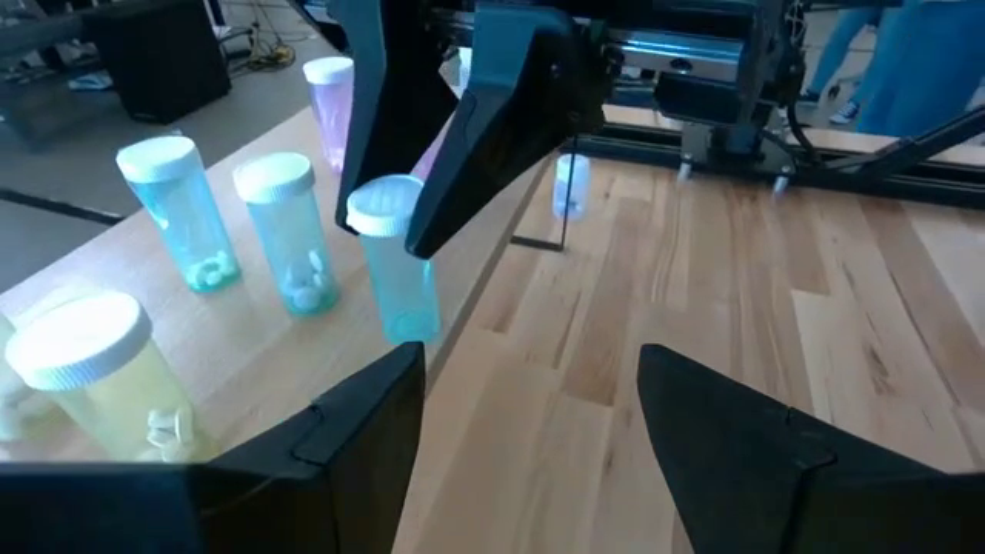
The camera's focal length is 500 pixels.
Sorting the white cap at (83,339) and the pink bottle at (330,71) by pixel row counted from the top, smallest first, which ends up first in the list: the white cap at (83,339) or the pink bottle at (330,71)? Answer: the pink bottle
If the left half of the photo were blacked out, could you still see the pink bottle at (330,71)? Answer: no
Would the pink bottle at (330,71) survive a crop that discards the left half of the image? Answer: no
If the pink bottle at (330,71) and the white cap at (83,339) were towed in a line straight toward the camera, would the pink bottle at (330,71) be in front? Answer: no
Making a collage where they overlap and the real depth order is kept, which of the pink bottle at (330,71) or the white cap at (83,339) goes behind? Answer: the pink bottle
